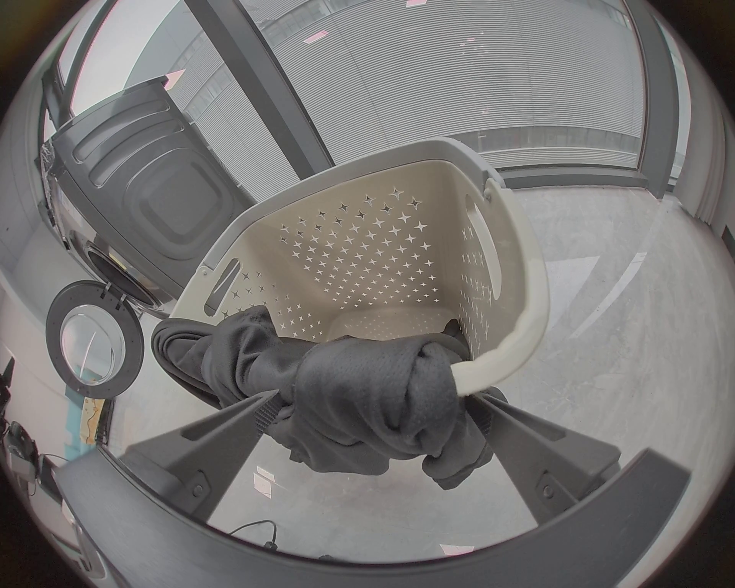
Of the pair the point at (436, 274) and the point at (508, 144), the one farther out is the point at (508, 144).
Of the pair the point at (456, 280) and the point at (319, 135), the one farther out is the point at (319, 135).
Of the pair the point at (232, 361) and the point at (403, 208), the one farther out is the point at (403, 208).
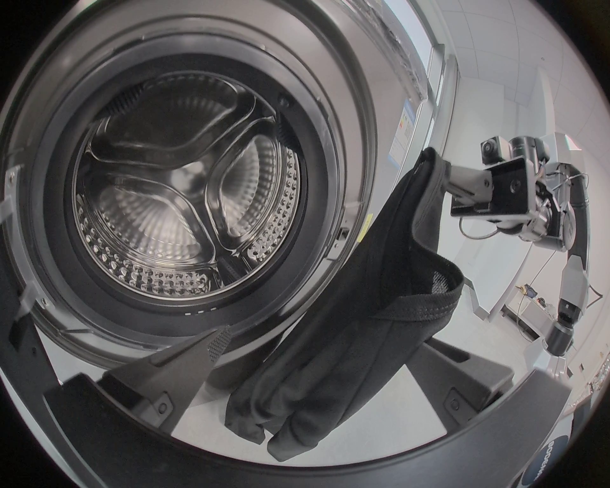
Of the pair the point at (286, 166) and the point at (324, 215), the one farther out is the point at (286, 166).
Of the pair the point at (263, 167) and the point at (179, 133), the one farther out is the point at (263, 167).
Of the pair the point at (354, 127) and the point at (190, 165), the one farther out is the point at (190, 165).
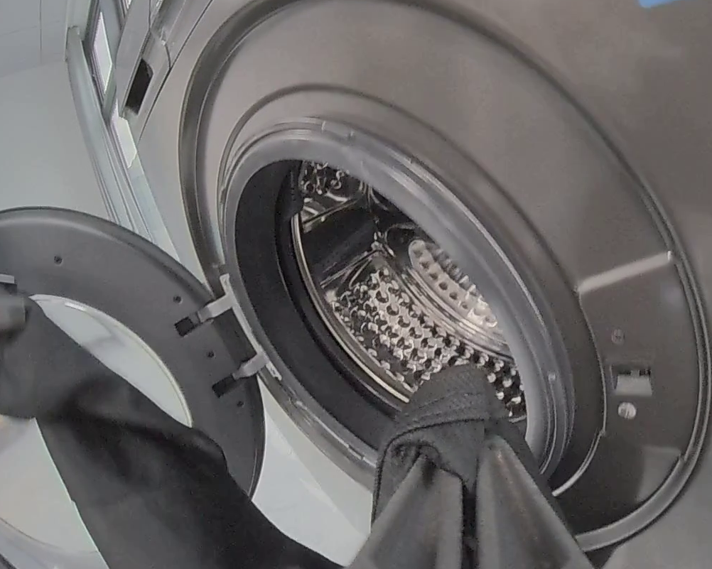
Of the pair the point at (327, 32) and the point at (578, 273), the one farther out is the point at (327, 32).
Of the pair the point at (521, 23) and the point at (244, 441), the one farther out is the point at (244, 441).
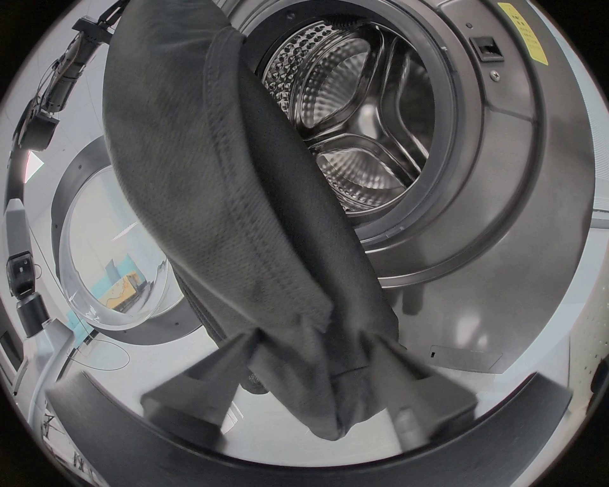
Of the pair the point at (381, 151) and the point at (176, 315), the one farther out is the point at (381, 151).
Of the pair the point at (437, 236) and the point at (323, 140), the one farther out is the point at (323, 140).
